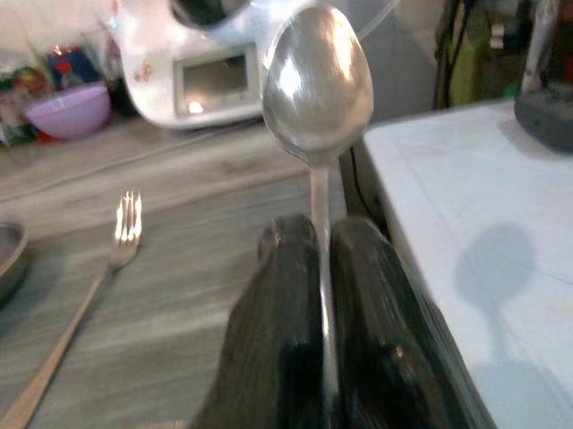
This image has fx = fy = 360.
Estimate the depth separation of the spot at pixel column 106, row 103 relative to the spoon at column 319, row 85.
514 millimeters
Give the depth of the spot at pixel column 496, row 362 relative to the camera.
157 millimeters
how far the spot at pixel column 322, row 125 from the spoon at column 319, row 85
14 millimeters
How far is the spot at pixel column 324, row 21 from where the picture was taken?
127 millimeters
Okay, how far behind the spot at pixel column 322, row 125 does the spot at pixel column 27, row 410 sit?
62 millimeters
How far does the spot at pixel column 76, row 63 lie from the point of view of this shot?
695 millimeters
How far are the spot at pixel column 98, row 52 and the spot at pixel column 76, row 63 from each other?
46 millimeters
Checking: how far is the spot at pixel column 98, row 52 from my camera right now?
699 millimeters
